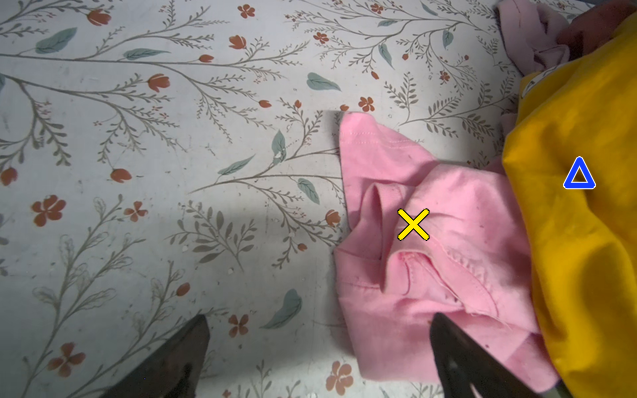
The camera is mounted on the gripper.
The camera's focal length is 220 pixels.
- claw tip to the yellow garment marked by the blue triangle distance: 176 millimeters
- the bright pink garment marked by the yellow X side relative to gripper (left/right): right
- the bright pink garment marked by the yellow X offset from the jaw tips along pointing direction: 57 millimeters
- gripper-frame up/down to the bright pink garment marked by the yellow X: 11 millimeters up
